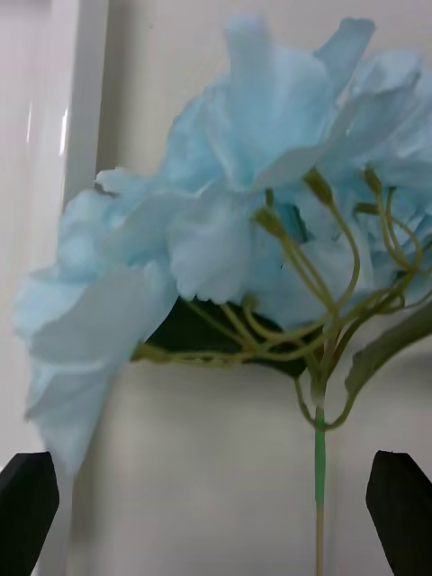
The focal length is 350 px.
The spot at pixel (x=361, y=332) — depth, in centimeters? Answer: Around 17.2 centimeters.
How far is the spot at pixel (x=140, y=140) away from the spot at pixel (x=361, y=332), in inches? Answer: Around 5.8 inches.
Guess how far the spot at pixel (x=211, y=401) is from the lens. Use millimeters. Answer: Around 174 millimeters.
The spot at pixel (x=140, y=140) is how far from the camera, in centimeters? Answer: Around 18.1 centimeters.
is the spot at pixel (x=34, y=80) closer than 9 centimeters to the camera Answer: Nope.
